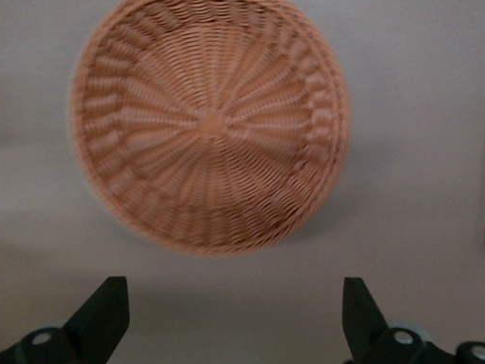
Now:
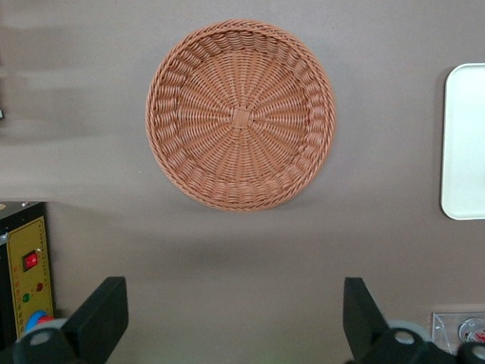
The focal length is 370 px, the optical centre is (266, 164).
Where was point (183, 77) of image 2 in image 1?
[126, 63]
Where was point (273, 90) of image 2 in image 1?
[258, 82]
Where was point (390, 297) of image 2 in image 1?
hidden
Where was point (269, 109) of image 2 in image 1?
[254, 109]
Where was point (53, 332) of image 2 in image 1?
on the gripper
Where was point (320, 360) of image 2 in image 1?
out of view
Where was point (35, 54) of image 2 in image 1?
out of view
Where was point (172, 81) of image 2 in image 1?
[110, 69]
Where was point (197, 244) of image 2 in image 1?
[157, 289]
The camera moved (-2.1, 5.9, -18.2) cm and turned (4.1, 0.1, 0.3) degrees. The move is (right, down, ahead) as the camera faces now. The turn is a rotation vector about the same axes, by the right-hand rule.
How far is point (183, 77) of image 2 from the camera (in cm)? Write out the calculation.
Match in image 1: (126, 63)
Lens distortion: small
Without the rotation = (126, 63) rotated by (-4.1, -0.1, -0.3) degrees = (127, 92)
Disparity in x = 127 - 183 = -56 px
Pixels from centre = 127 - 266 = -139 px
Depth = (focal length * move right - pixels from centre * move ahead) / disparity = (370 * (-2.1) - (-139) * (-18.2)) / (-56) = (-777 - 2529.8) / (-56) = -3306.8 / (-56) = 59.1 cm
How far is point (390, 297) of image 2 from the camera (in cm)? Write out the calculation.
Match in image 1: hidden, so can't triangulate
Depth ≈ 67.2 cm
